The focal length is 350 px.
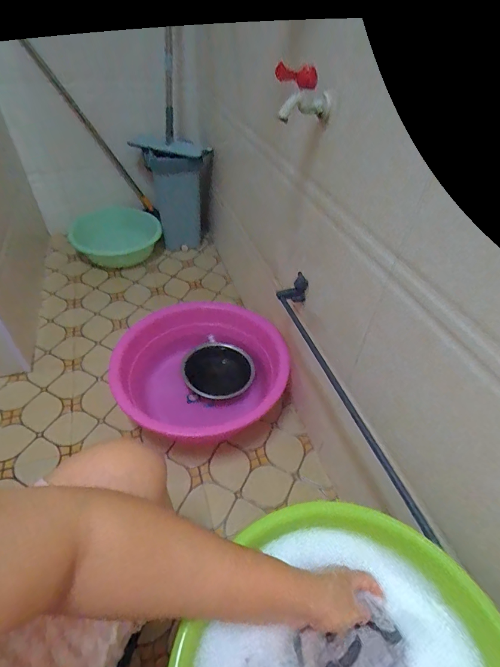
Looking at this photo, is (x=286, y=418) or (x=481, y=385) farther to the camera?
(x=286, y=418)

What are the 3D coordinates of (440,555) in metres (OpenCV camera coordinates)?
(0.227, 0.264, 0.412)

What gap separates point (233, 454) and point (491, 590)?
56.4cm

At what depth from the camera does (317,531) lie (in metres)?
0.43

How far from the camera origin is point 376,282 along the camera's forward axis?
0.56 m

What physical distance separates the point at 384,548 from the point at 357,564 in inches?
1.53

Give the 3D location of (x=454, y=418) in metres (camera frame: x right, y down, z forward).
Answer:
(0.266, 0.110, 0.451)

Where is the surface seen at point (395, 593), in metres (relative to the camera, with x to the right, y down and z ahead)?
(0.170, 0.305, 0.406)

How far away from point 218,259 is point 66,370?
67.4cm

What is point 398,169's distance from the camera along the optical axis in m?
0.48

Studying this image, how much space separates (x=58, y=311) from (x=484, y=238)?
1240mm

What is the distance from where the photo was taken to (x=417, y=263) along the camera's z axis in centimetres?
46.3

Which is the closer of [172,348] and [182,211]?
[172,348]

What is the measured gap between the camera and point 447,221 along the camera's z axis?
41.3 cm

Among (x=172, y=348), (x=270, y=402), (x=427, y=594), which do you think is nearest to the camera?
(x=427, y=594)

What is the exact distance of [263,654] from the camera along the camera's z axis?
0.35m

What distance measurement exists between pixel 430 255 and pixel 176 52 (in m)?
1.03

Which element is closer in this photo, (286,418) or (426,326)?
(426,326)

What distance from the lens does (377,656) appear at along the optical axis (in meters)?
0.38

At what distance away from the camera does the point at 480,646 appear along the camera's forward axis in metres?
0.36

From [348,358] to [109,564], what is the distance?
50.2cm

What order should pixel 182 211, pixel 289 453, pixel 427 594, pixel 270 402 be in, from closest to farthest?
pixel 427 594
pixel 270 402
pixel 289 453
pixel 182 211

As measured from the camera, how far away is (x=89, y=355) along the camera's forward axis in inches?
44.15
